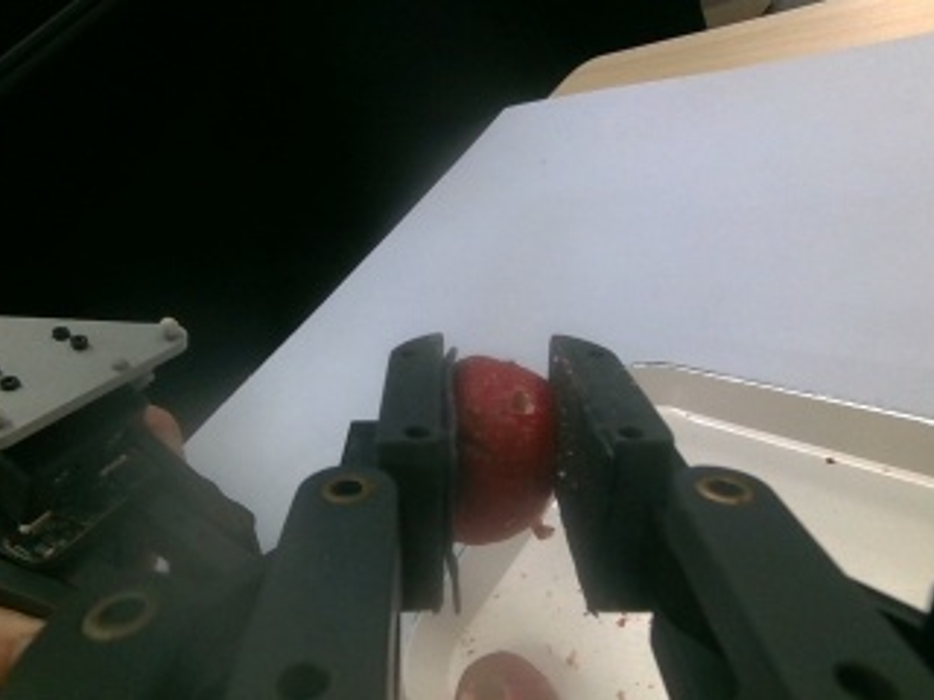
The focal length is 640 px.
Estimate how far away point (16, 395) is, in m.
0.156
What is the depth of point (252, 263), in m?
1.035
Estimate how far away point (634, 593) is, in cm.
8.0
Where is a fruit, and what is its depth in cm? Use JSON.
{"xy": [503, 395], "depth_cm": 9.7}
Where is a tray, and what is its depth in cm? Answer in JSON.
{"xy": [920, 497], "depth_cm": 17.1}
